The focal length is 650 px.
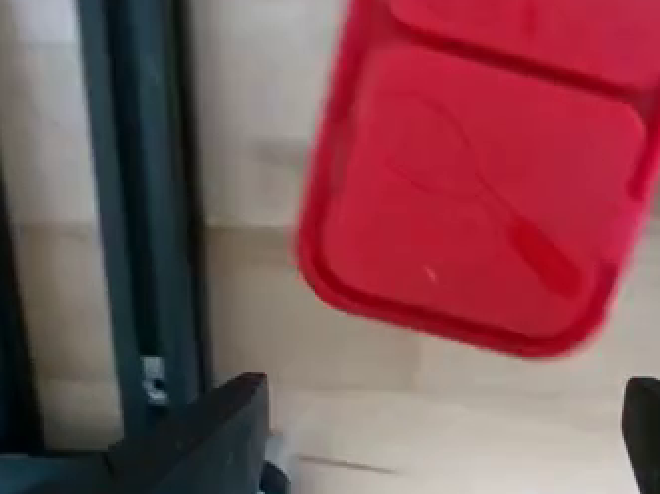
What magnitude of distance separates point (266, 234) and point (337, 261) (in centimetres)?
8.7

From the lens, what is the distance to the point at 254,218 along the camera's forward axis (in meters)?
0.18

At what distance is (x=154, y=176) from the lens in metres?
0.16

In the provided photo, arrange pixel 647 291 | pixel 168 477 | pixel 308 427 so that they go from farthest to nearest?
1. pixel 308 427
2. pixel 647 291
3. pixel 168 477

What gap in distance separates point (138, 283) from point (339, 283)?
89mm

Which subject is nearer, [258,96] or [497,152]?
[497,152]

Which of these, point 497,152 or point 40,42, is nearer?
point 497,152

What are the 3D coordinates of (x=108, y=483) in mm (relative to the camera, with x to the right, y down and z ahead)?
(-23, 25, 68)

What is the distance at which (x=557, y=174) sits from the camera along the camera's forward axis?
87mm

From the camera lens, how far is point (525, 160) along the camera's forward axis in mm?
87

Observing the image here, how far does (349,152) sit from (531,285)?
0.105 ft

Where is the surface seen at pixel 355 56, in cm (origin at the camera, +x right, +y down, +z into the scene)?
(0.4, -2.5, 8.8)

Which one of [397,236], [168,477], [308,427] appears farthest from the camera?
[308,427]

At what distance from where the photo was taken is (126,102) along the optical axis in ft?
0.52

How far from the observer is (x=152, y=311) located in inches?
6.68

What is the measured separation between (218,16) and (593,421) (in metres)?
0.15

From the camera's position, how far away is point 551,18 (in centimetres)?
8.2

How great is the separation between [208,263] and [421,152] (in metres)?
0.10

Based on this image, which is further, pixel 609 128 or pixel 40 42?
pixel 40 42

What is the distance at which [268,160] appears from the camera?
0.571 feet

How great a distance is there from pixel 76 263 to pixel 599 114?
0.492ft

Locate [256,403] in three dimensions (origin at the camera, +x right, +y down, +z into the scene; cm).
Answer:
(-1.1, 2.4, 9.7)

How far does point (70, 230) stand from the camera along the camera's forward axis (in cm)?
18.5
